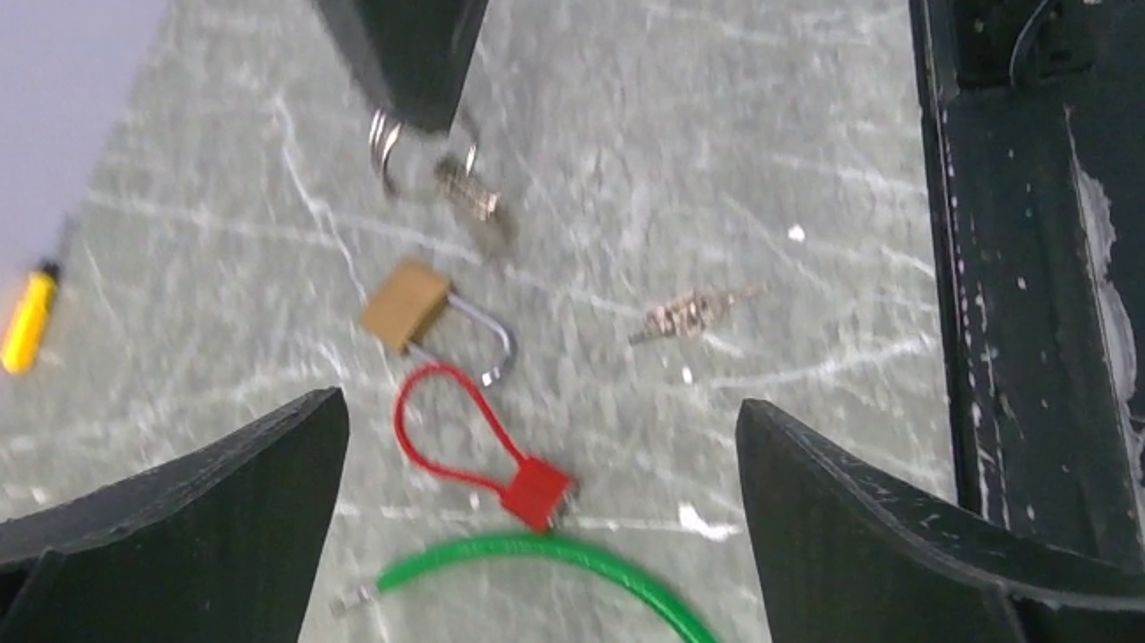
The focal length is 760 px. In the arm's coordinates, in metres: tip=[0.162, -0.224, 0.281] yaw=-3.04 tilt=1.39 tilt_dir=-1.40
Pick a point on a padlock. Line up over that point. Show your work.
Padlock: pixel (411, 300)
Spot straight below the gripper: (748, 601)
Error right in the image ≈ -0.198 m
Error up in the image ≈ 0.191 m
Image right, in the arm's axes = (cos(yaw), sin(yaw)) = (cos(-3.04), sin(-3.04)) = (-0.995, -0.101)
Image up, in the arm's axes = (-sin(yaw), cos(yaw)) = (0.101, -0.995)
Move = error right × image right + error up × image up = -0.198 × (-0.995, -0.101) + 0.191 × (0.101, -0.995) = (0.216, -0.170) m
New position = tip + move = (0.162, -0.224) + (0.216, -0.170) = (0.378, -0.394) m
Length of the move = √(0.216² + (-0.170)²) = 0.275 m
Lined up already (within 0.02 m)? 0.275 ≥ 0.02, so no
